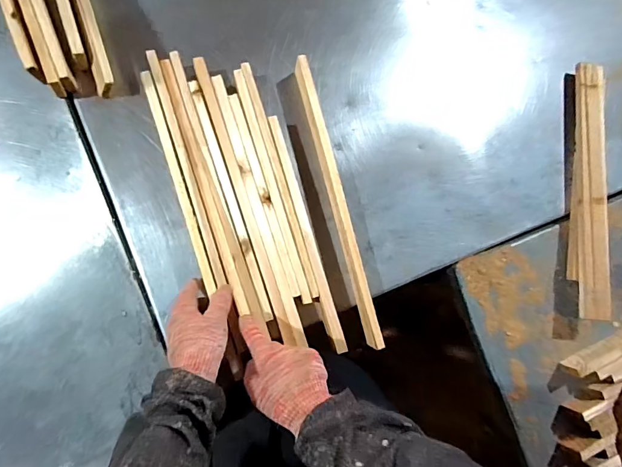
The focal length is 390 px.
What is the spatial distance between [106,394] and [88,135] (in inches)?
16.13

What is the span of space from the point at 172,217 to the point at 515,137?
2.110 feet

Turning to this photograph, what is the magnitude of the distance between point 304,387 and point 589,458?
0.555 meters

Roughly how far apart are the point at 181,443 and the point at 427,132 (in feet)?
2.023

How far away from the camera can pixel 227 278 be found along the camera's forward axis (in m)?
0.583

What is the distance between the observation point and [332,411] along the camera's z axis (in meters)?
0.444

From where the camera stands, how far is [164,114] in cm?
60.8

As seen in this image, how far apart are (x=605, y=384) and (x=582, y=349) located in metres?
0.064

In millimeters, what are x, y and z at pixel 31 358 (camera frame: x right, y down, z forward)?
(-422, 188, 580)

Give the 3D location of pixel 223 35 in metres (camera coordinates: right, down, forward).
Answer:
(-0.158, -0.355, 0.697)

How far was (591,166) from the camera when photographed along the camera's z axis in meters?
0.722

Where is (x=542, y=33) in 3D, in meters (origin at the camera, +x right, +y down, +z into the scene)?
(0.447, -0.388, 0.763)

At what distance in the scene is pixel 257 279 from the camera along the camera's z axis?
60.1 centimetres

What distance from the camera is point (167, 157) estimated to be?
0.602 meters

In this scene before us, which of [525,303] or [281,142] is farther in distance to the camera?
[525,303]

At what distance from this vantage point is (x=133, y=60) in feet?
2.175

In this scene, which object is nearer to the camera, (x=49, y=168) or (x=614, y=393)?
(x=49, y=168)

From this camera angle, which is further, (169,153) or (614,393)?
(614,393)

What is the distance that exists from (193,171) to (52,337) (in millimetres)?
333

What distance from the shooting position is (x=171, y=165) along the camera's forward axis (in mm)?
603

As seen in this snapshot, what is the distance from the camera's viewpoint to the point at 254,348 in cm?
51.2
